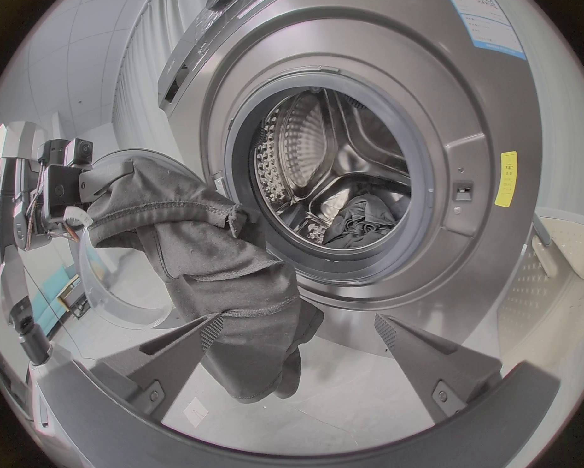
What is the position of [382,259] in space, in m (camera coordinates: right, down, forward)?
(0.131, 0.037, 0.219)

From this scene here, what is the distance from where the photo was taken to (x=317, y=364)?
16.38 inches

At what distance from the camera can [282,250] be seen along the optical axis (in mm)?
354

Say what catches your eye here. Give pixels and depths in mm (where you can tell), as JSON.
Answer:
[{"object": "cloth", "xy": [206, 256], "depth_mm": 111}, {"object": "basket", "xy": [559, 268]}, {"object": "drum", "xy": [331, 173], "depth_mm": 481}]

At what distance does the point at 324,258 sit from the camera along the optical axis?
35.1cm

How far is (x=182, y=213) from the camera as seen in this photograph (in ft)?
0.37

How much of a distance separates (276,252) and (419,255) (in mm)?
262

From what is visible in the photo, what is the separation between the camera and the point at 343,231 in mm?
439

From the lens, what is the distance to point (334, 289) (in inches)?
12.15

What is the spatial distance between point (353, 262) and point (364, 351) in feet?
1.07

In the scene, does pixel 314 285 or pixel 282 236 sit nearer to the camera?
pixel 314 285

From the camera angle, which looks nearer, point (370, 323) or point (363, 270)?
point (363, 270)

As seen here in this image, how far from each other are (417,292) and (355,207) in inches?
10.37

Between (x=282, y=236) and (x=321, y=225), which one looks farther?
(x=321, y=225)

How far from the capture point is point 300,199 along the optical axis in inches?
24.21

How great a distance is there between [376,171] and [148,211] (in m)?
0.49

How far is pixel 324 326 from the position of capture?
0.41 meters

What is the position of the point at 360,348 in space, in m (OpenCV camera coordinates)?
(0.196, 0.328, 0.388)
